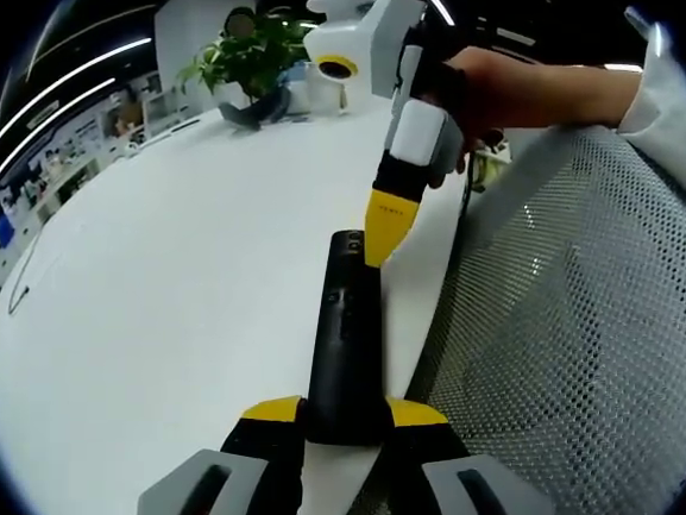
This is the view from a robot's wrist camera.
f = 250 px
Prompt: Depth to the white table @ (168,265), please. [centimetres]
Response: Around 20 cm.

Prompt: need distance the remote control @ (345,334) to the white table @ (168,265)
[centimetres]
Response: Around 19 cm.

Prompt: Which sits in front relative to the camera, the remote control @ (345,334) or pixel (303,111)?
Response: The remote control @ (345,334).

